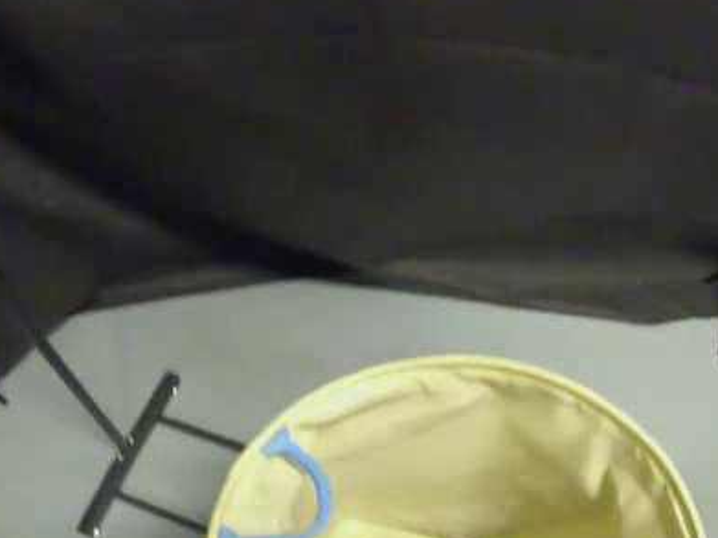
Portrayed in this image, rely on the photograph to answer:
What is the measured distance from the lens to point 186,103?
2.135 feet

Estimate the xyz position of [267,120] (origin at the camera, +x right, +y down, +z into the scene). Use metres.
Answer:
(-0.103, -0.204, 0.673)

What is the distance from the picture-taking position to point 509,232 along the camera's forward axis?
0.800 meters

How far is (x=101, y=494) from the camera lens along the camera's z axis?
2.334ft

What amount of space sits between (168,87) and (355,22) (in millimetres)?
224

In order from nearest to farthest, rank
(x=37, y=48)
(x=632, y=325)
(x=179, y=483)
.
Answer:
(x=37, y=48) < (x=179, y=483) < (x=632, y=325)

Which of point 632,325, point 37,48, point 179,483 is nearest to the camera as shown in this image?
point 37,48

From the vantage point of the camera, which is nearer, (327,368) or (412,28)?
(412,28)

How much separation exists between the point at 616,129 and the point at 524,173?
137 mm

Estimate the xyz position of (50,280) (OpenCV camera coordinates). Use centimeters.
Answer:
(-46.6, -0.3, 81.4)

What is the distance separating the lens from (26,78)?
0.590 meters

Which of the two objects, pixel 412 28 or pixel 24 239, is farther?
pixel 24 239

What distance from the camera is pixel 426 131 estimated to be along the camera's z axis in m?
0.683

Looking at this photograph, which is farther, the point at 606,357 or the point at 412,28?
the point at 606,357

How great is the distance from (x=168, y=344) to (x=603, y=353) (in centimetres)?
71.7

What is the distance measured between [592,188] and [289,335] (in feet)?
1.696

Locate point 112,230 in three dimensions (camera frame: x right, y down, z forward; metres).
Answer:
(-0.341, -0.076, 0.780)

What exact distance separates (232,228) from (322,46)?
1.053 ft

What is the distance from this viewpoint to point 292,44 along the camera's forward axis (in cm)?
60.7

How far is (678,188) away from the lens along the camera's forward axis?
0.715 metres

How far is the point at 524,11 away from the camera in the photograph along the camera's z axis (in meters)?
0.547

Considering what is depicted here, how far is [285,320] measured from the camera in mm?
937

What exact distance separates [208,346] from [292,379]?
15.6 cm
